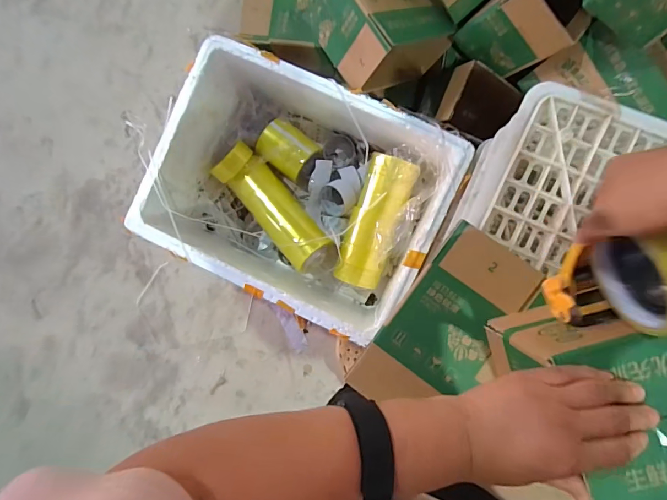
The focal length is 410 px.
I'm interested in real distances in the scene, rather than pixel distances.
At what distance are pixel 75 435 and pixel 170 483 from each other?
3.960 ft

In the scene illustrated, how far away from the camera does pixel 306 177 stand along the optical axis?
102.7cm

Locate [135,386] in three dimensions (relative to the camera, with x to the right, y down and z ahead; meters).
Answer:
(-0.546, 0.377, 1.139)

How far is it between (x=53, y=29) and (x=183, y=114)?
734 mm

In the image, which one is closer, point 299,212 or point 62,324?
point 299,212

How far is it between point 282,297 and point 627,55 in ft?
2.42

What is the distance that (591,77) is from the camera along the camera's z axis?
75.2cm

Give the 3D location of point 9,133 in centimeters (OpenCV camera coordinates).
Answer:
(-89.7, -32.2, 114.7)

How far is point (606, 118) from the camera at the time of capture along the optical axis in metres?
0.53

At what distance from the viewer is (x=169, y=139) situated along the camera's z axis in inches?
33.99

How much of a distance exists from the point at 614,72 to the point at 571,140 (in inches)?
12.38

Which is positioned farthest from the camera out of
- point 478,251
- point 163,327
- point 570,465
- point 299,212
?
point 163,327

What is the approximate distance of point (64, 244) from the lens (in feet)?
3.90

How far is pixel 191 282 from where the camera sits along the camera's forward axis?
3.758 ft

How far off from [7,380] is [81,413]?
235mm

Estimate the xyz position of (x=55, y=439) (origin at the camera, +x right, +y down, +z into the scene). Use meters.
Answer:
(-0.772, 0.525, 1.144)

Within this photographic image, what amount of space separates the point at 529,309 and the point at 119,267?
1.07m

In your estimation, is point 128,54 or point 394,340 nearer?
point 394,340

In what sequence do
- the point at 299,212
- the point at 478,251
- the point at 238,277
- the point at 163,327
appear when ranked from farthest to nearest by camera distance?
the point at 163,327
the point at 299,212
the point at 238,277
the point at 478,251

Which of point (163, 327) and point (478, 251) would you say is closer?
point (478, 251)

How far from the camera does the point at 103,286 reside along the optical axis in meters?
1.17

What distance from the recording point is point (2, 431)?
1.14 metres

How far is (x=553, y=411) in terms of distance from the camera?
0.29 m
